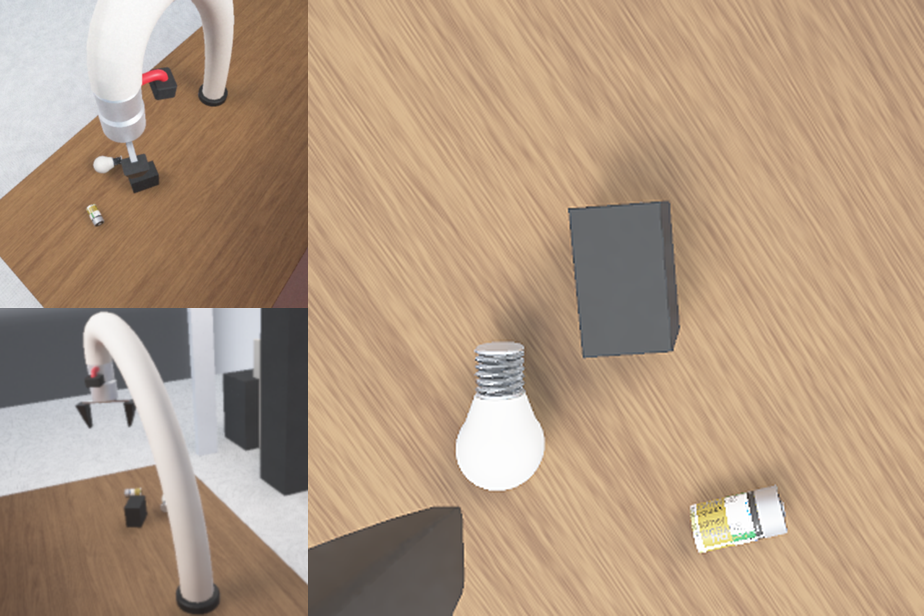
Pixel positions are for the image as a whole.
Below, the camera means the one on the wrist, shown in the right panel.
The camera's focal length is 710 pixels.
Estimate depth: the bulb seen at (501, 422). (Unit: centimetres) 37.8 centimetres
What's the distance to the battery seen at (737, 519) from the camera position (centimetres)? 38.2 centimetres
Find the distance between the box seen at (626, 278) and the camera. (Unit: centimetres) 33.3 centimetres
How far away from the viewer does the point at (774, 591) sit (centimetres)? 41.2 centimetres
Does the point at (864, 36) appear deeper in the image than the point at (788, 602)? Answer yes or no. No
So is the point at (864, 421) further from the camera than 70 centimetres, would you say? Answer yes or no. No
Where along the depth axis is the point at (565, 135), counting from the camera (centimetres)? 38.8 centimetres
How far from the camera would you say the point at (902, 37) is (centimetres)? 35.3 centimetres
